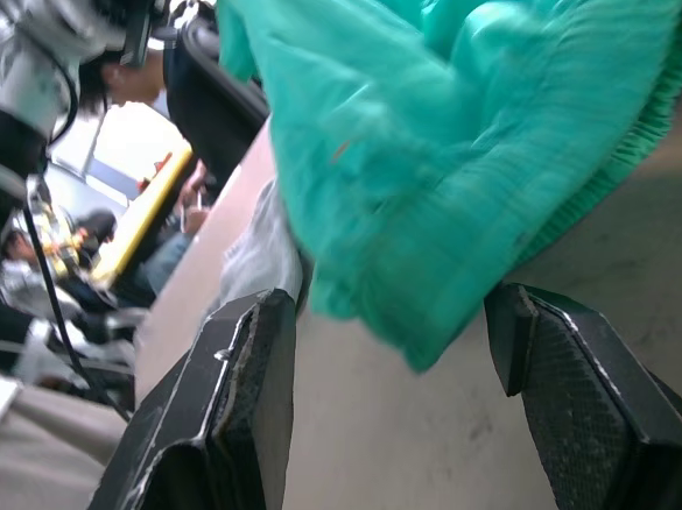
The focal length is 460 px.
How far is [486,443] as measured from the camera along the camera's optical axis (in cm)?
10.8

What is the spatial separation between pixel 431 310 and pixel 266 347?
0.122ft

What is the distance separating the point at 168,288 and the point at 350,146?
47.0cm

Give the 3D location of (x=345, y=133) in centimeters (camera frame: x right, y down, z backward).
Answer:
(0.1, -2.7, -10.0)

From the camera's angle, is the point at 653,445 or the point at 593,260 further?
the point at 593,260

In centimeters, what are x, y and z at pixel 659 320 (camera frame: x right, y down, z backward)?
(6.5, 1.4, -9.1)

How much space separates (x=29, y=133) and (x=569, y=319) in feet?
1.226

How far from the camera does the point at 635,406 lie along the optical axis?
0.190 feet

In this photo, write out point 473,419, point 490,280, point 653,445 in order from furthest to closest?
point 473,419
point 490,280
point 653,445

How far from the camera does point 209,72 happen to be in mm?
815

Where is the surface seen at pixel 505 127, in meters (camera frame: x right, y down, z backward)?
(0.035, -0.027, -0.095)

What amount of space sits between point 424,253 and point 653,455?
51mm

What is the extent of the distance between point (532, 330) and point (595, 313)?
0.034 ft

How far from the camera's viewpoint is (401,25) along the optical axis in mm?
122

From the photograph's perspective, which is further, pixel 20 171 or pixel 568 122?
pixel 20 171

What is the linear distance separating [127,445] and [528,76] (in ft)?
0.319

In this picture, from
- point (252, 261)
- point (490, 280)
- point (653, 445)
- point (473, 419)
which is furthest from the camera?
point (252, 261)

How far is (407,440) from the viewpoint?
130 mm

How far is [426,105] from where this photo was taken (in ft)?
0.349

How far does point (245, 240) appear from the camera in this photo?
0.336m

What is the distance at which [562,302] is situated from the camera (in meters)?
0.078

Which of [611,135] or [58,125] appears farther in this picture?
[58,125]

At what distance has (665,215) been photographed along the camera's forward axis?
0.096 meters
